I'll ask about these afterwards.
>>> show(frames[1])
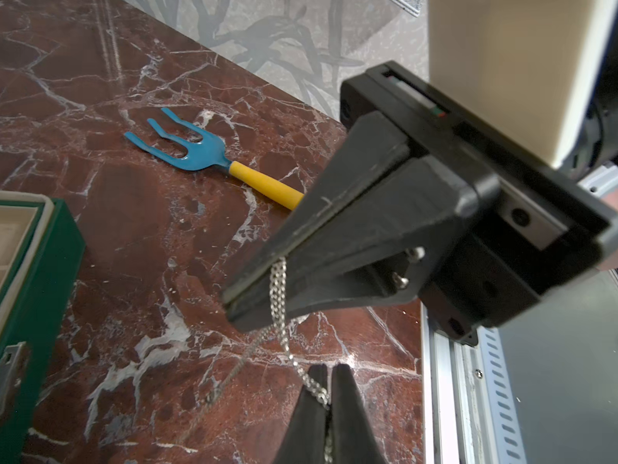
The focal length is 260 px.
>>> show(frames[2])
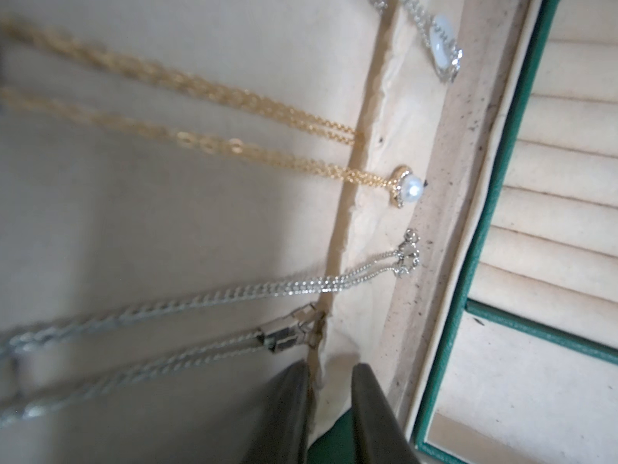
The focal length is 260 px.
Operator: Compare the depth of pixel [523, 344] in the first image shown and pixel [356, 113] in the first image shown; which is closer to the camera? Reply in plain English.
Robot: Looks like pixel [356, 113] in the first image shown.
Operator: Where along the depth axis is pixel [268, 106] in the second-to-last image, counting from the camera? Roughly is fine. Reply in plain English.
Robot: Looks like 475 mm.
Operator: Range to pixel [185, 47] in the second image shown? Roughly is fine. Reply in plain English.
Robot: It's 45 mm away.
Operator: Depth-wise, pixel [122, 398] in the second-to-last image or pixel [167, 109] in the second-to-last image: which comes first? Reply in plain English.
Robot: Closer: pixel [122, 398] in the second-to-last image
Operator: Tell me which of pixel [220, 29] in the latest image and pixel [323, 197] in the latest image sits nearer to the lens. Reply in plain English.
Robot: It's pixel [220, 29] in the latest image.
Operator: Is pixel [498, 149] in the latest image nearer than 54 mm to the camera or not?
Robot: No.
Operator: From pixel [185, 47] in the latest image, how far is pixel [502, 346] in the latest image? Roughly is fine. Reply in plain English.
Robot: Around 146 mm.
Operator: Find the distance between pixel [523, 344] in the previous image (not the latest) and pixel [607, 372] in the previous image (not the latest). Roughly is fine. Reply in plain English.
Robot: Close to 182 mm.
